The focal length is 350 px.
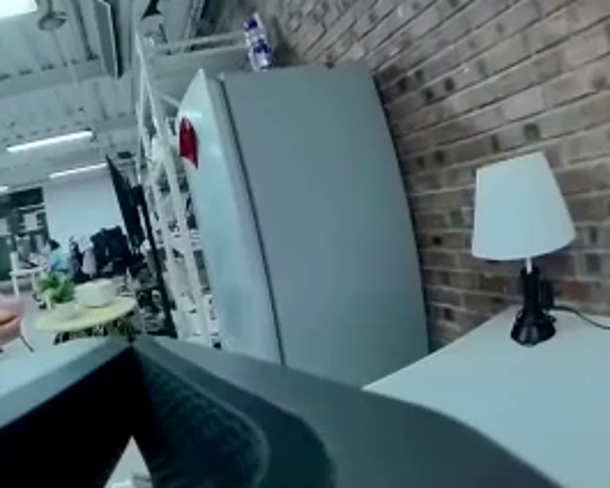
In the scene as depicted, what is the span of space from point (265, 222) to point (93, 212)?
412.0 centimetres

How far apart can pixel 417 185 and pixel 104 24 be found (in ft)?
7.307

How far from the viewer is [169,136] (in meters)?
1.322

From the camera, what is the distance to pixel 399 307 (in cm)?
111.9

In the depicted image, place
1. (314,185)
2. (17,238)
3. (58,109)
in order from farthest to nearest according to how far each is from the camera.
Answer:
(17,238)
(58,109)
(314,185)

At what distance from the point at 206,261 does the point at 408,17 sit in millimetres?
1042

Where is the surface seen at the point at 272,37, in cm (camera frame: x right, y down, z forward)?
(-8.8, -98.9, 157.1)

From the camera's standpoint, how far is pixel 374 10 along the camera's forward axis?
40.32 inches

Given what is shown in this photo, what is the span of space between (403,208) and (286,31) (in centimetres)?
95.7

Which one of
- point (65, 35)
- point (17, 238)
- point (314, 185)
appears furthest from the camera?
point (17, 238)

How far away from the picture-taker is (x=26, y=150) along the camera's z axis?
3229 mm

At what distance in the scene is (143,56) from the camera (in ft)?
4.064

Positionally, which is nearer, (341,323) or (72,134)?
(341,323)

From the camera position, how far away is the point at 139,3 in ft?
5.685

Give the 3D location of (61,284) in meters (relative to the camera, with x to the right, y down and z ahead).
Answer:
(-1.207, 0.262, 1.510)

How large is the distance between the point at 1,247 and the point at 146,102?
11.611 ft

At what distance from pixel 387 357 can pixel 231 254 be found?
1.817 ft

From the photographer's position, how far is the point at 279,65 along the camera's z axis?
5.269ft

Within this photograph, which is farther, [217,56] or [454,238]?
[217,56]

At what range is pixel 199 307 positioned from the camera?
55.86 inches

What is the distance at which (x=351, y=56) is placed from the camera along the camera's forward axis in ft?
3.938

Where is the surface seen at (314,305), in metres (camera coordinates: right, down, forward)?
(0.027, 0.159, 0.983)

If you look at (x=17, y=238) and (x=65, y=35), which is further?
(x=17, y=238)
